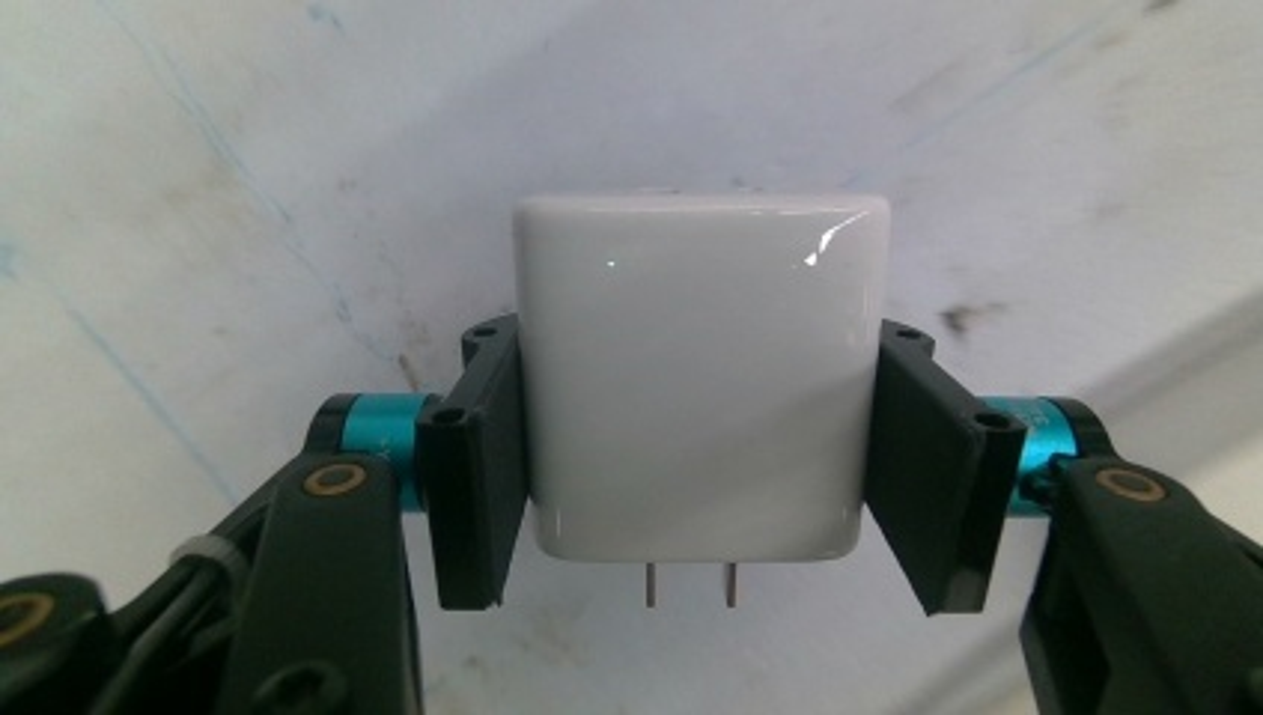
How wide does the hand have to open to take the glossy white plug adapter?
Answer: ~4.9 cm
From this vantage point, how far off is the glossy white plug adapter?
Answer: ~8.7 cm
